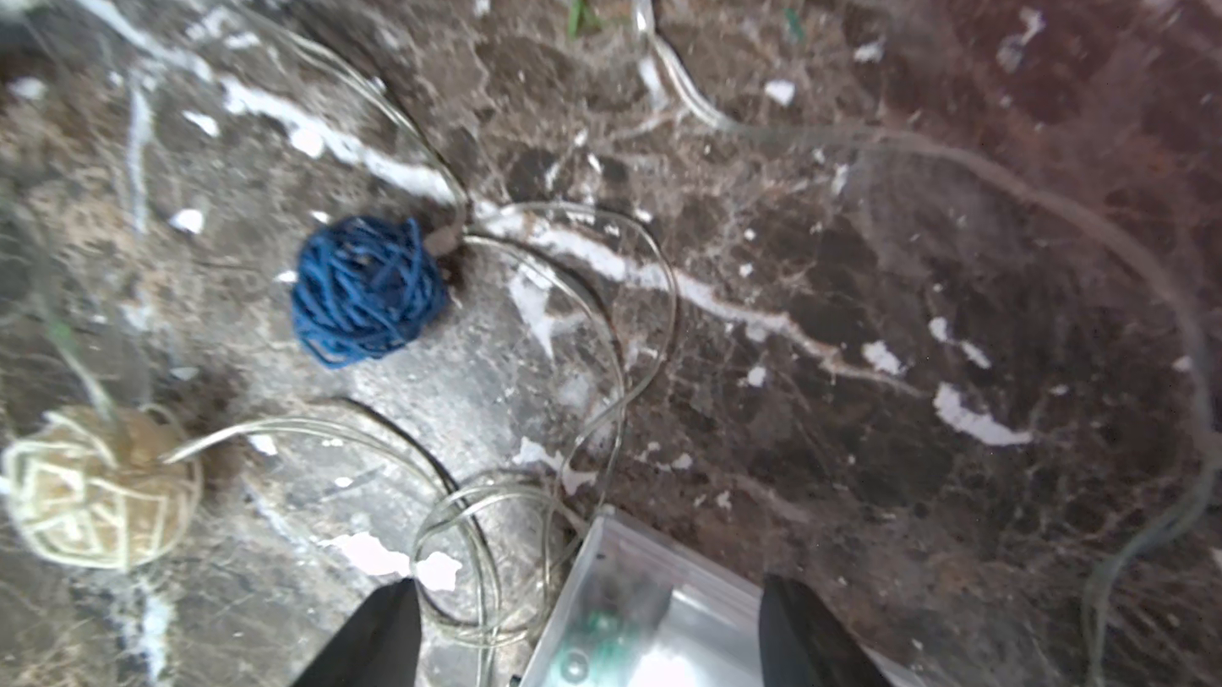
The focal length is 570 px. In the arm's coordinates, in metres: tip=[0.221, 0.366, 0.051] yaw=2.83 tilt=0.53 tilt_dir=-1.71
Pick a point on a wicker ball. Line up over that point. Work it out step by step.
Wicker ball: at (102, 509)
Where the gripper would land: (601, 538)
Gap right in the image: about -0.098 m
Gap up in the image: about 0.011 m
Image right, in the arm's axes = (cos(yaw), sin(yaw)) = (cos(2.83), sin(2.83)) = (-0.952, 0.307)
Image up, in the arm's axes = (-sin(yaw), cos(yaw)) = (-0.307, -0.952)
Move = gap right * image right + gap up * image up = -0.098 * (-0.952, 0.307) + 0.011 * (-0.307, -0.952) = (0.090, -0.041) m
Goal = tip + move = (0.221, 0.366) + (0.090, -0.041) = (0.311, 0.325) m
Length of the move = sqrt(0.090^2 + (-0.041)^2) = 0.099 m
Lined up before moving (within 0.02 m)? 0.099 >= 0.02, so no
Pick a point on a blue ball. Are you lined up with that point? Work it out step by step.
Blue ball: at (367, 294)
Where the gripper would land: (601, 538)
Gap right in the image: about -0.045 m
Gap up in the image: about 0.052 m
Image right, in the arm's axes = (cos(yaw), sin(yaw)) = (cos(2.83), sin(2.83)) = (-0.952, 0.307)
Image up, in the arm's axes = (-sin(yaw), cos(yaw)) = (-0.307, -0.952)
Move = gap right * image right + gap up * image up = -0.045 * (-0.952, 0.307) + 0.052 * (-0.307, -0.952) = (0.027, -0.063) m
Goal = tip + move = (0.221, 0.366) + (0.027, -0.063) = (0.248, 0.303) m
Length of the move = sqrt(0.027^2 + (-0.063)^2) = 0.069 m
Lined up (within 0.02 m)? 0.069 >= 0.02, so no
